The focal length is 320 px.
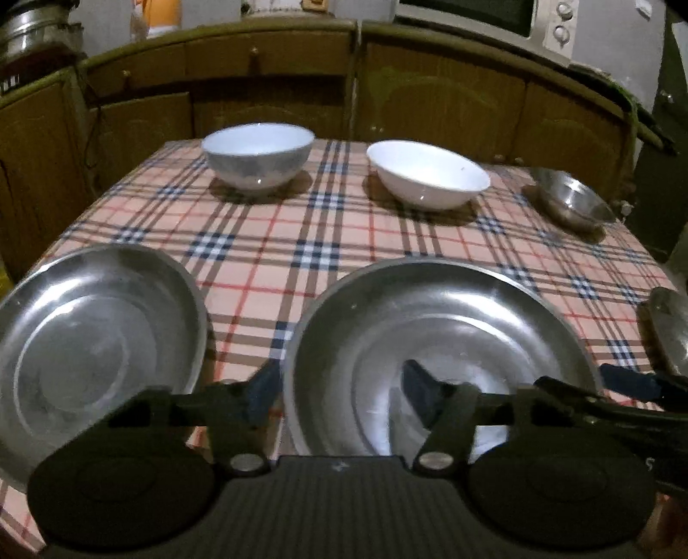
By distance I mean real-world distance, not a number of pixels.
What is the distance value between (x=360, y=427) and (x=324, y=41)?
680 mm

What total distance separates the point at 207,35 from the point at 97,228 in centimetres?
54.8

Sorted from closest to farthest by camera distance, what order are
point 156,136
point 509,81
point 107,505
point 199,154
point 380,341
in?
point 107,505, point 380,341, point 199,154, point 509,81, point 156,136

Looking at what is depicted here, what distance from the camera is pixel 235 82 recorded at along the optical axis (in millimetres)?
588

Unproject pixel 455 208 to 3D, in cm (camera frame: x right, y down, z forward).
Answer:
(14.3, -10.8, 38.2)

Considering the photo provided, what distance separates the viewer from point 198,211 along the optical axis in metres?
0.33

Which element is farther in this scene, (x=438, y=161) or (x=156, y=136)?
(x=156, y=136)

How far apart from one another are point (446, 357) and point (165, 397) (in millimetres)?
182

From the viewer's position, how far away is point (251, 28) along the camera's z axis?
49.0 cm

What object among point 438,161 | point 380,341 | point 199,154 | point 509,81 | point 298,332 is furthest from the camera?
point 509,81

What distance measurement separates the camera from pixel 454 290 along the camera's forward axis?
0.24 meters

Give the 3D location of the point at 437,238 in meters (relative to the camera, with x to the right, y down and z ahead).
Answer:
(0.099, -0.059, 0.327)

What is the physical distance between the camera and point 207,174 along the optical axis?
39.5 cm

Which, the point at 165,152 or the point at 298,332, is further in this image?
the point at 165,152

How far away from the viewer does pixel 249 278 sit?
25.8 cm

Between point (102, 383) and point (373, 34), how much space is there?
2.365 feet

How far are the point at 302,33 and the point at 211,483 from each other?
28.51 inches

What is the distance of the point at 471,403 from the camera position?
0.09m

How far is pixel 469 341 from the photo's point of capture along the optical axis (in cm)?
22.5

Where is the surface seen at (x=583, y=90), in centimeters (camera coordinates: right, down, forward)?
(57.4, -48.5, 48.6)

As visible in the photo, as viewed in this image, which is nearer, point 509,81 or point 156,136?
point 509,81

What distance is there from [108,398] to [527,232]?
1.552 ft

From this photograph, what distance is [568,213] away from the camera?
37.9 cm
